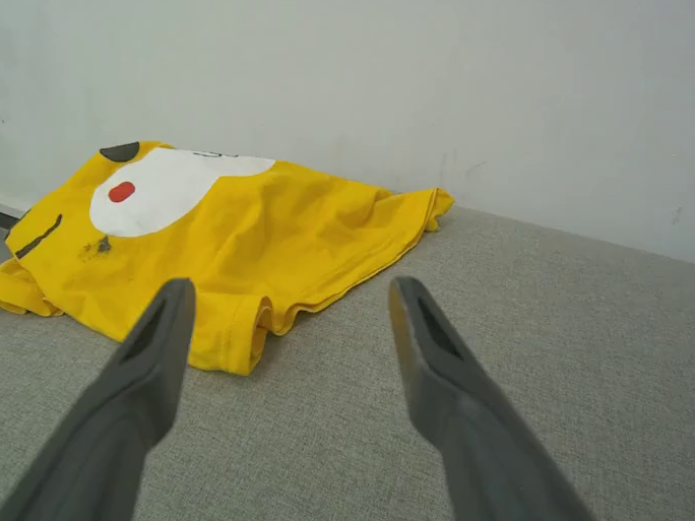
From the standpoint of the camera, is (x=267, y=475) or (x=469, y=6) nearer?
(x=267, y=475)

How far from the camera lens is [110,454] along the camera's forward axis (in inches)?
2.69

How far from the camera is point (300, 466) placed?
9.71 inches

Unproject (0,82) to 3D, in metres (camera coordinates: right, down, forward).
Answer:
(-0.633, -0.323, 0.854)

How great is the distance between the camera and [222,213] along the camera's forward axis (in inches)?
14.18

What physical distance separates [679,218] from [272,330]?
504 mm

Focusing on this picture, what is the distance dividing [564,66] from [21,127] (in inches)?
36.01

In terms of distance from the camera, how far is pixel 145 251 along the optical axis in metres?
0.34

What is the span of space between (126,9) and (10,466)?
666 mm

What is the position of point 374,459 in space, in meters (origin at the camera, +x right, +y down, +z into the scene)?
(0.012, 0.095, 0.251)

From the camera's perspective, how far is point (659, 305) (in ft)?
1.23

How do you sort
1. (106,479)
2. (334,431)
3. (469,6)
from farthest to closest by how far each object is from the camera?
(469,6), (334,431), (106,479)

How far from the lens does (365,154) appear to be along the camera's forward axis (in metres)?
0.68

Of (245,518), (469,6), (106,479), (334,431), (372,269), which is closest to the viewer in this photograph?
(106,479)

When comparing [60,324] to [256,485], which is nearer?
[256,485]

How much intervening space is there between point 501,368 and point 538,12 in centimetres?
40.7

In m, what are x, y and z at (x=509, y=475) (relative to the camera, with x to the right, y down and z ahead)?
(0.020, 0.026, 0.066)

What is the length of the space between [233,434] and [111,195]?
0.21 m

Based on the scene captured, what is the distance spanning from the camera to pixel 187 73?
70.9 centimetres

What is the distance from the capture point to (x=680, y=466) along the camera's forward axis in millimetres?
260

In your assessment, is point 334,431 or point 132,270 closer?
point 334,431

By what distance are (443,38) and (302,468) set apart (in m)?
0.49

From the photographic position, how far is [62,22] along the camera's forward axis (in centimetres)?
74.0
